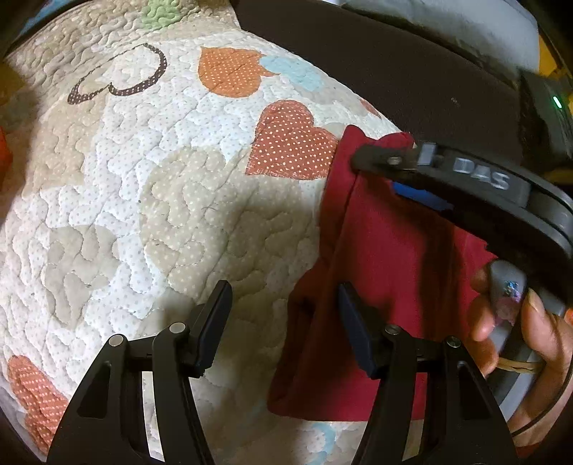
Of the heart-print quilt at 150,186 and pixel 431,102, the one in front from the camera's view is the heart-print quilt at 150,186.
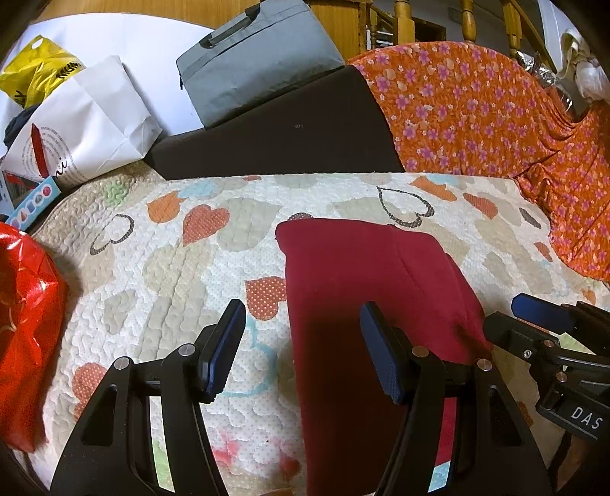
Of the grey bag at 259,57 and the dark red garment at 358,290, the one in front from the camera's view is the dark red garment.
